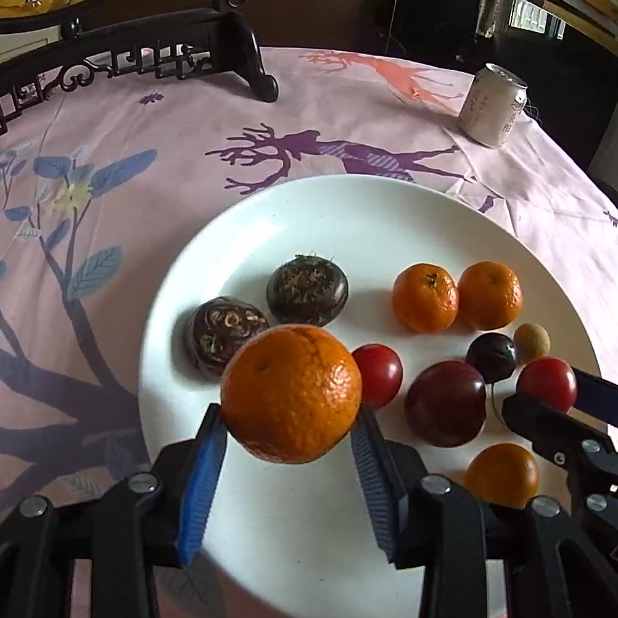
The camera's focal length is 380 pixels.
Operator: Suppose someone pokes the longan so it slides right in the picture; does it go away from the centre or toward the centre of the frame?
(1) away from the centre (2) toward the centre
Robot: 1
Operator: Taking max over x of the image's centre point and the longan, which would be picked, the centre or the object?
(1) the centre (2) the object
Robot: 2
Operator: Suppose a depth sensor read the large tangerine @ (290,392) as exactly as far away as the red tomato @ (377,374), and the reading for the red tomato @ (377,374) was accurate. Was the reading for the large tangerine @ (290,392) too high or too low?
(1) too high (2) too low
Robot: 1
